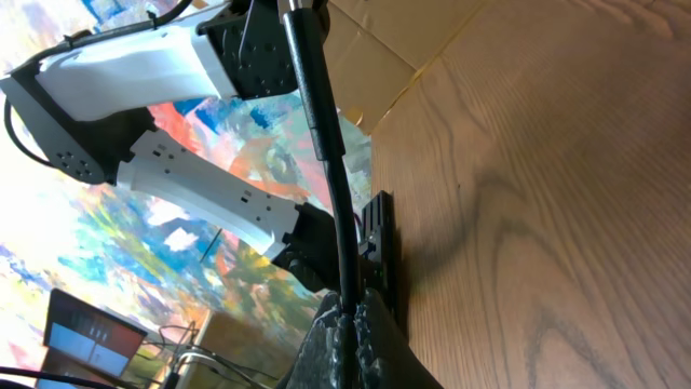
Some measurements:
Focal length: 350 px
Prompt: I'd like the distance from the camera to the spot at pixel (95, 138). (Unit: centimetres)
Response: 33.8 cm

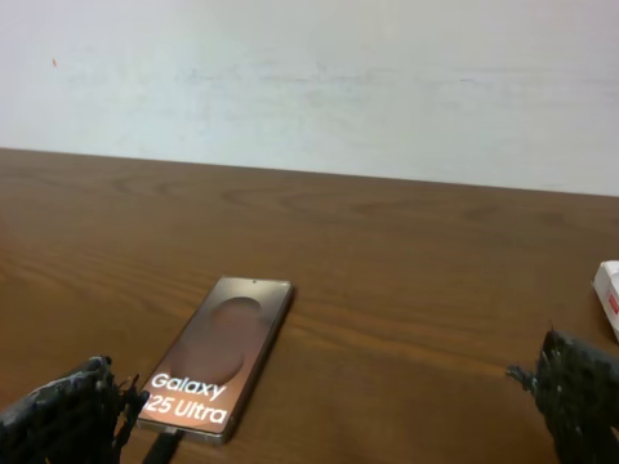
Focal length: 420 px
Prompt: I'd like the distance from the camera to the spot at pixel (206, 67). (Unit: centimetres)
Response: 61.1 cm

